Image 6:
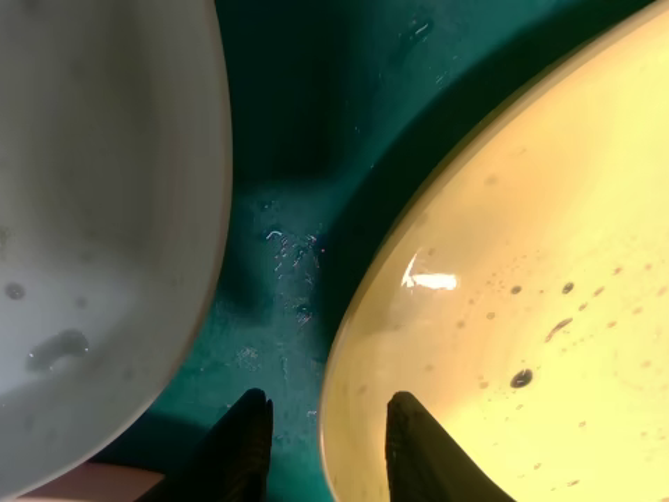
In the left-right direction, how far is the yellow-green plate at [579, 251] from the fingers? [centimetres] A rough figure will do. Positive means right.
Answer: +5
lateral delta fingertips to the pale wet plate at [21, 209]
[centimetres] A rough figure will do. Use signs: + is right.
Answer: -6
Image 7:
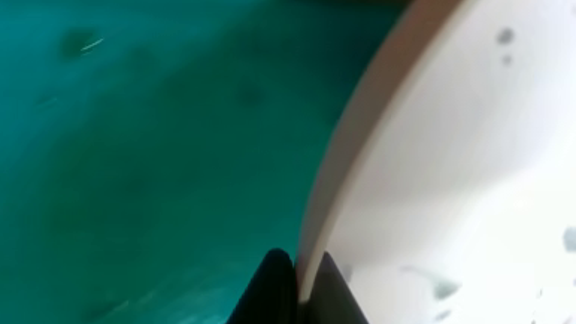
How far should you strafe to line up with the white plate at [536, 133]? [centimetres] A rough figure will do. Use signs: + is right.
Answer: +5
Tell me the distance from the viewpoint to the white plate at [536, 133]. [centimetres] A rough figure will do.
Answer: 10
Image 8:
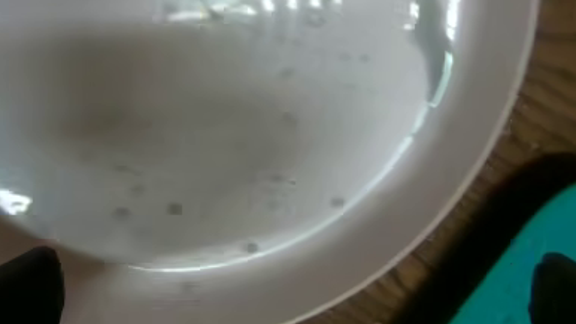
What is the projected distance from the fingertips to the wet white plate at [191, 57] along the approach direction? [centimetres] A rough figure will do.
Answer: 7
